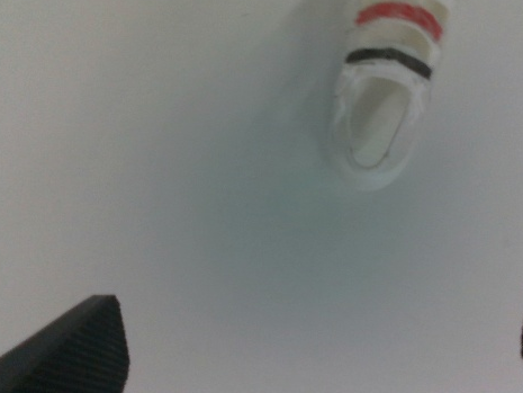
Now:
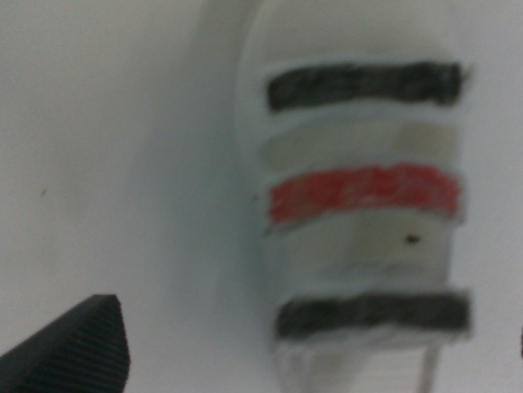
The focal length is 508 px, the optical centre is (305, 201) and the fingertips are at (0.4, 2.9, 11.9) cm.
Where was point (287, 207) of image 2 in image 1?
[364, 17]
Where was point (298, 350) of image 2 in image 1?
[352, 74]
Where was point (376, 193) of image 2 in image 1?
[404, 14]
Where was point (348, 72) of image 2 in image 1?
out of view
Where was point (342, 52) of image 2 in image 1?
out of view
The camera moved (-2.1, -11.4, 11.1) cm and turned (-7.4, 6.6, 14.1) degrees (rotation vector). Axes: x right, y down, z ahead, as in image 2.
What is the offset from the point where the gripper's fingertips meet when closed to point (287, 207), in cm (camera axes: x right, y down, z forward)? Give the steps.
In image 1: (364, 17)
Lens distortion: small
Corrected for the turn = (364, 17) rotated by (7.4, -6.6, -14.1) degrees = (250, -63)
Parallax in y = -63 − 207 = -270 px
Pixels from centre = -63 − 201 = -264 px
Depth = (focal length × move down − pixels from centre × move ahead) ÷ parallax = (508 × (-11.4) − (-264) × 11.1) ÷ (-270) = (-5791.2 − (-2930.4)) ÷ (-270) = -2860.8 ÷ (-270) = 10.6 cm
Right of the camera = (x − centre x) × depth ÷ focal length = (287 − 305) × 10.6 ÷ 508 = -0.4 cm
Down from the camera = (y − centre y) × depth ÷ focal length = (207 − 201) × 10.6 ÷ 508 = 0.1 cm
Offset = (right, down, depth) − fingertips = (-0.4, 0.1, 10.6) − (0.4, 2.9, 11.9) = (-0.8, -2.8, -1.3) cm
If I closed now, would that point be between the fingertips? no
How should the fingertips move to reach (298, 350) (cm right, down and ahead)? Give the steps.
In image 1: (352, 74)
Lens distortion: small
Corrected for the turn = (352, 74) rotated by (7.4, -6.6, -14.1) degrees = (253, 1)
Parallax in y = 1 − 350 = -349 px
Pixels from centre = 1 − 201 = -200 px
Depth = (focal length × move down − pixels from centre × move ahead) ÷ parallax = (508 × (-11.4) − (-200) × 11.1) ÷ (-349) = (-5791.2 − (-2220)) ÷ (-349) = -3571.2 ÷ (-349) = 10.2 cm
Right of the camera = (x − centre x) × depth ÷ focal length = (298 − 305) × 10.2 ÷ 508 = -0.1 cm
Down from the camera = (y − centre y) × depth ÷ focal length = (350 − 201) × 10.2 ÷ 508 = 3.0 cm
Offset = (right, down, depth) − fingertips = (-0.1, 3.0, 10.2) − (0.4, 2.9, 11.9) = (-0.5, 0.1, -1.7) cm
If I closed now, would that point be between the fingertips? yes
